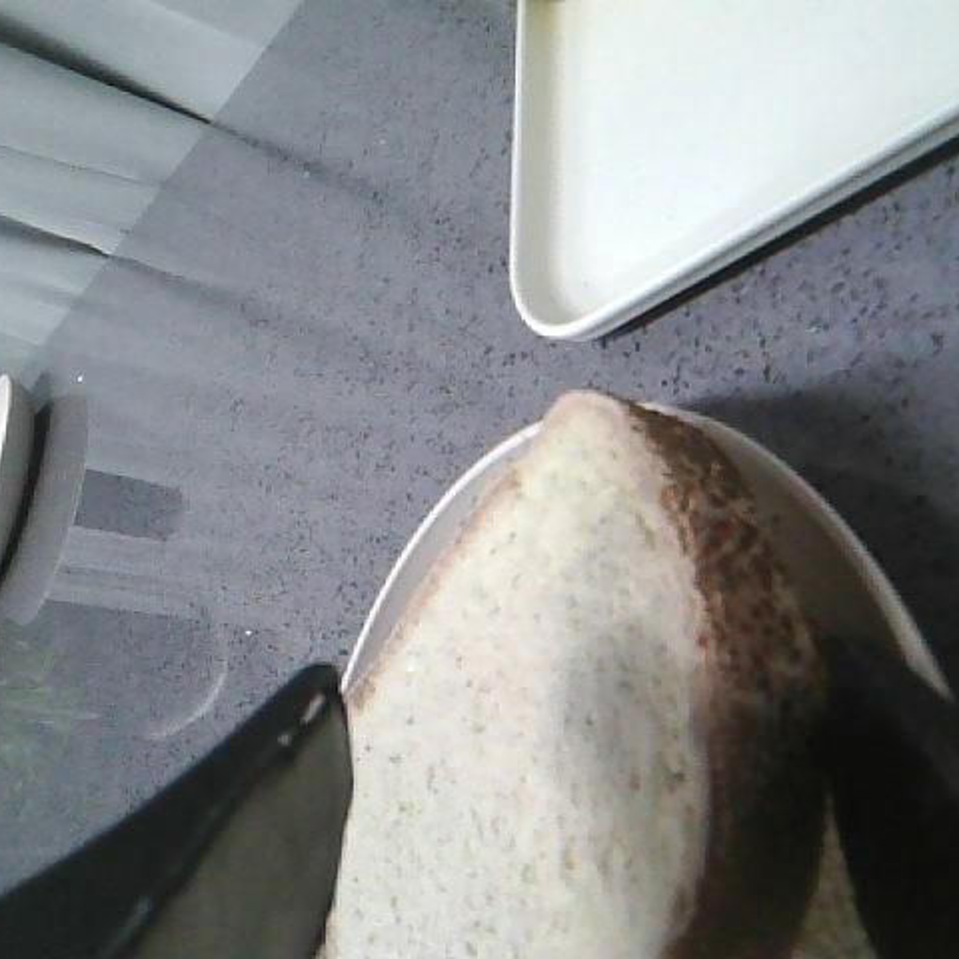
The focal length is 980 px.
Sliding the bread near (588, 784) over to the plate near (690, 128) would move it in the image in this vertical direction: up.
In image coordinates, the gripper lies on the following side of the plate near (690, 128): left.
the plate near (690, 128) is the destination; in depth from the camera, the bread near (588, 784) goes farther
